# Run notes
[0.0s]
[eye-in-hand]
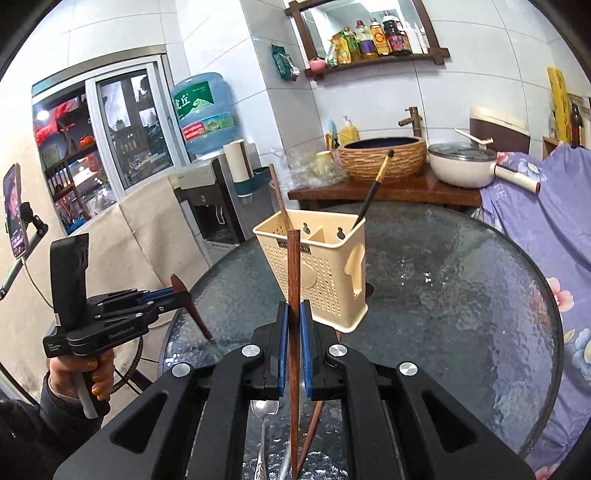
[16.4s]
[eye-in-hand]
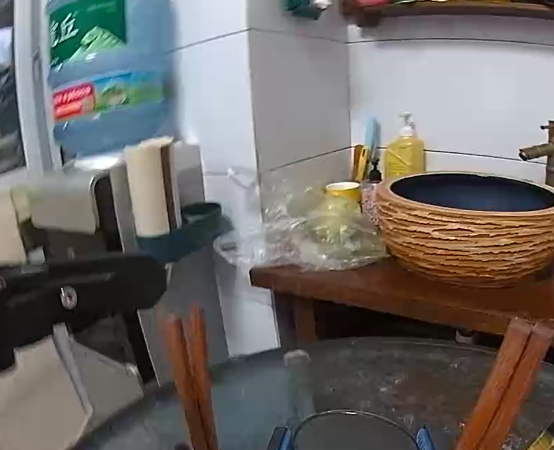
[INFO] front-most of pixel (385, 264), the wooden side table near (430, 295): the wooden side table near (430, 295)
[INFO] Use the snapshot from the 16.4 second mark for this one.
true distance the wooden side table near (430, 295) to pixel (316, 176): 47.0 cm
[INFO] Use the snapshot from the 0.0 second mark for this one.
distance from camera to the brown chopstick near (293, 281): 11.8 cm
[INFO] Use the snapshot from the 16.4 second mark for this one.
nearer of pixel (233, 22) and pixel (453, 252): pixel (453, 252)
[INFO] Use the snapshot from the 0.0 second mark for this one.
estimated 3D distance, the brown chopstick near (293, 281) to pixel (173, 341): 38.4 cm
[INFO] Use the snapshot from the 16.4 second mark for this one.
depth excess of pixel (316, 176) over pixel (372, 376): 55.8 cm
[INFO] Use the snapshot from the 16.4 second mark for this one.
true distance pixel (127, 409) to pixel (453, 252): 53.9 cm
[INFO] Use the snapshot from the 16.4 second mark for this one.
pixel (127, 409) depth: 49.0 cm
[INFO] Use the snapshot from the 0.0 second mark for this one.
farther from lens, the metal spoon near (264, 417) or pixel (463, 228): pixel (463, 228)
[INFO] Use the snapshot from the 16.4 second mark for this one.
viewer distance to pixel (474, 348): 52.4 cm
